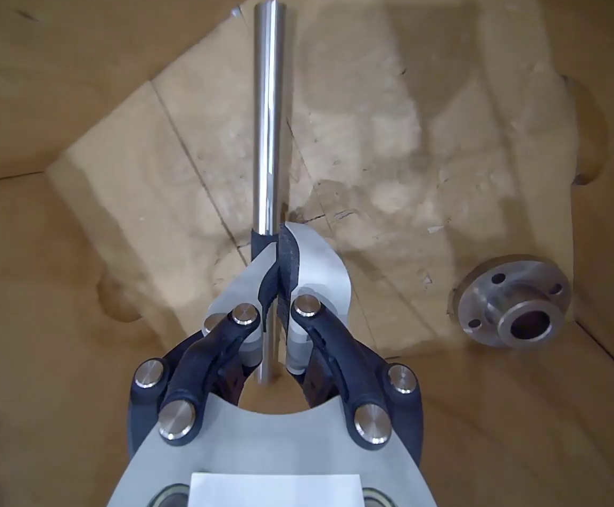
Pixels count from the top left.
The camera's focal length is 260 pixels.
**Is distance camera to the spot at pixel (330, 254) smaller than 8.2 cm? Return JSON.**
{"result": false}

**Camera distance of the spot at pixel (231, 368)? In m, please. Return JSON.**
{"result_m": 0.077}

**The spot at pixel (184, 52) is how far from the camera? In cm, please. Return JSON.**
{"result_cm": 11.4}

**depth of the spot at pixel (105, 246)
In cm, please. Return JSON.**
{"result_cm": 17.3}

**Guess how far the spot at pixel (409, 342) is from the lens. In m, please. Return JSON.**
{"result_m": 0.170}

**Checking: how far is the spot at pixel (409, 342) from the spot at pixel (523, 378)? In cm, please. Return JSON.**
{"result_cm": 6.2}

